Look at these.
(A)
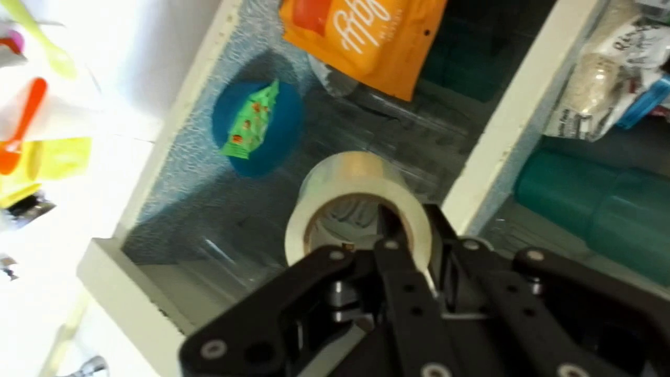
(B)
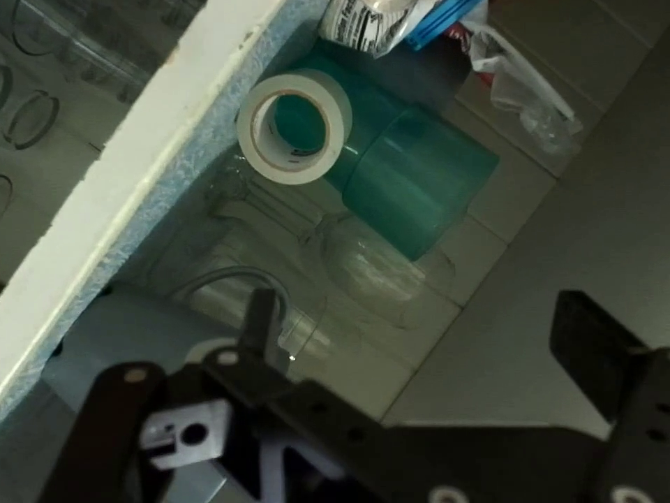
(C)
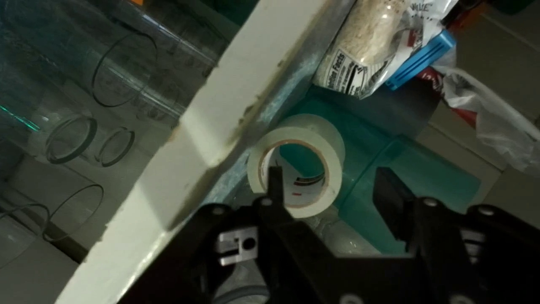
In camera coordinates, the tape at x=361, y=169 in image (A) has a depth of 16cm.
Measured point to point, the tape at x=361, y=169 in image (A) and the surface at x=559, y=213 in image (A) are 27cm apart.
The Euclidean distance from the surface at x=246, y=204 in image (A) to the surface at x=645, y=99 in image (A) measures 47cm.
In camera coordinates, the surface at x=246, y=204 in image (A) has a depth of 56cm.
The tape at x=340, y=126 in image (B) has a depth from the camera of 26cm.
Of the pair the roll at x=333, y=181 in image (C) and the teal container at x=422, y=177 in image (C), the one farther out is the teal container.
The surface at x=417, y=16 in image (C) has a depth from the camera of 22cm.
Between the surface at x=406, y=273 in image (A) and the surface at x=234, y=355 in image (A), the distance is 5cm.
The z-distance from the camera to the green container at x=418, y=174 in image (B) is 31cm.
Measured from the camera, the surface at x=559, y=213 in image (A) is 35cm away.
